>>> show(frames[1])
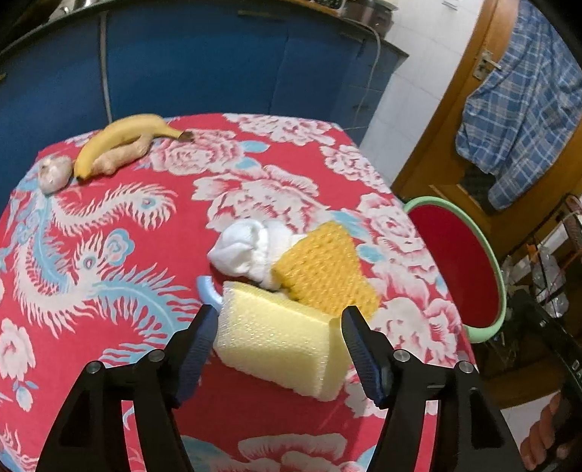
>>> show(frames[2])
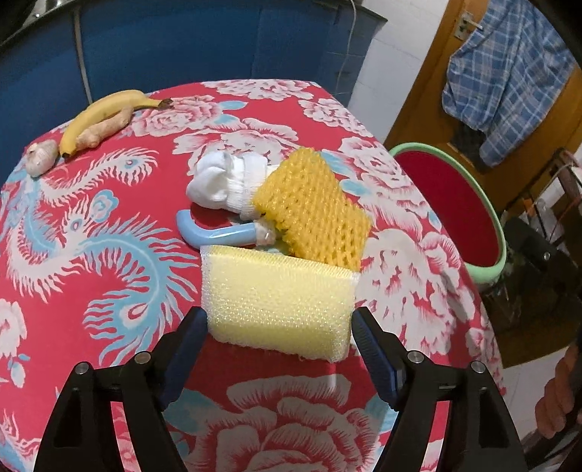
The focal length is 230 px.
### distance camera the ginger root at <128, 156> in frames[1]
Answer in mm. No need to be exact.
214 mm

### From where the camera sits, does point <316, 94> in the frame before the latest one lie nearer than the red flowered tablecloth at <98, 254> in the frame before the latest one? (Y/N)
N

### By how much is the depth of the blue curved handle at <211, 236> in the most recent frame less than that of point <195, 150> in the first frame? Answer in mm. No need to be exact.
117 mm

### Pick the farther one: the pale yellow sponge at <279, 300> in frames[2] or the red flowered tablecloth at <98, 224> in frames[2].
the red flowered tablecloth

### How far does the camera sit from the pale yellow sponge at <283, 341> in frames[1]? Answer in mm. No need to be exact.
115 mm

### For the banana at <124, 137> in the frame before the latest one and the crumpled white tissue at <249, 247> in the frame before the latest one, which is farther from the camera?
the banana

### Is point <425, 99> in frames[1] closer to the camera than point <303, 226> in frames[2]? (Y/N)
N

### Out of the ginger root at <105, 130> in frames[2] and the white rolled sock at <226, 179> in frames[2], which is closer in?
the white rolled sock

